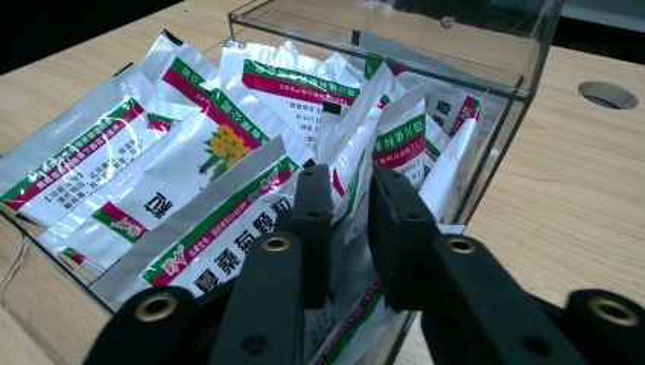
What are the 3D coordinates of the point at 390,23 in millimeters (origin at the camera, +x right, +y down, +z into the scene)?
(67, -155, 321)

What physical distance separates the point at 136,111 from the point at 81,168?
0.030 metres

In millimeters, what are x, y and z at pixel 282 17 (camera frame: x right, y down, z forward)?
(-23, -98, 195)

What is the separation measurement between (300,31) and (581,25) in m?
2.207

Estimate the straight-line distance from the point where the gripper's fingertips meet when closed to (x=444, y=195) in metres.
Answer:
0.035

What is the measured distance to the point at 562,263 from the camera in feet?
0.652

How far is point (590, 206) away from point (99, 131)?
0.296 meters

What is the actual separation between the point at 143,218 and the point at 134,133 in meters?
0.048

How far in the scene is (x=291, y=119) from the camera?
14.9cm

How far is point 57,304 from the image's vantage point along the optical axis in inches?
7.70

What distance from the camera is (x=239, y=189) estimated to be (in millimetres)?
113

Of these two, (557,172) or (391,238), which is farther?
(557,172)

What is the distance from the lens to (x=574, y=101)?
313 millimetres

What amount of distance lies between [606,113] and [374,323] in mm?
344

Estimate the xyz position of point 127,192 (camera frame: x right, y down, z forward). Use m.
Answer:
(-0.063, 0.003, 0.106)

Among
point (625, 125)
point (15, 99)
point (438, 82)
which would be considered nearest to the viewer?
point (438, 82)

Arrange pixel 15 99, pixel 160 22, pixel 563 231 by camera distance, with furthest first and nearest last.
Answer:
pixel 160 22
pixel 15 99
pixel 563 231

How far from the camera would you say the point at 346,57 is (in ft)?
0.536

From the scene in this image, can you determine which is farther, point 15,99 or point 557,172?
point 15,99

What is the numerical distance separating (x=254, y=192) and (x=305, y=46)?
8.8 centimetres

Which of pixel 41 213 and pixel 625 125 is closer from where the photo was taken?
pixel 41 213

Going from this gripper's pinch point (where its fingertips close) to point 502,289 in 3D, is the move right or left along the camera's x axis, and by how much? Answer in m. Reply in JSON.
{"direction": "right", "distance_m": 0.023}

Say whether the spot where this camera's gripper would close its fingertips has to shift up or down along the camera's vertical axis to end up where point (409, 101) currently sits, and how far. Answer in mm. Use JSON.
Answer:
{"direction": "up", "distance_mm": 33}

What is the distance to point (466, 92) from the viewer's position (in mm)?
140

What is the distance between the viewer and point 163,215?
10.8 centimetres

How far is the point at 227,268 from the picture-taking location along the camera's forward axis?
0.109m

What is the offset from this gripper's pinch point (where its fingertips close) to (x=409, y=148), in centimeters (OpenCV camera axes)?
(2.3, -1.9, 0.8)
